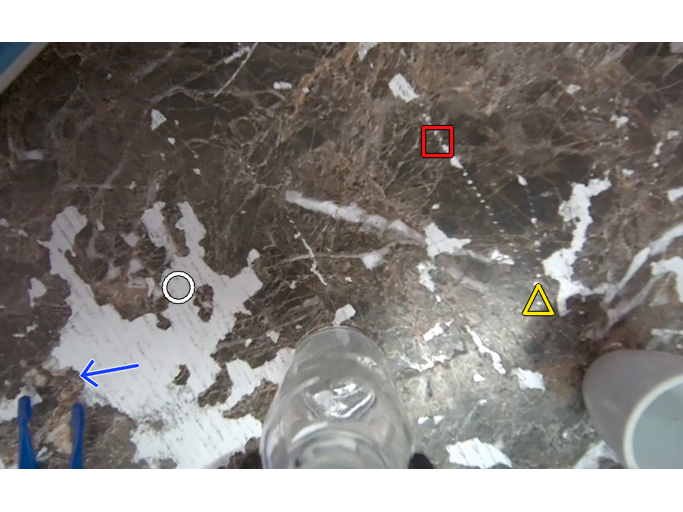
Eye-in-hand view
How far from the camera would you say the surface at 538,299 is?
0.153 m
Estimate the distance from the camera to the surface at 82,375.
0.164 m
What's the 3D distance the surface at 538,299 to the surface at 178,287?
0.148 m
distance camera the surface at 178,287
0.156 m
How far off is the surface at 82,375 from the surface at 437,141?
0.178 m
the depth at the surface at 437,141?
0.145 m
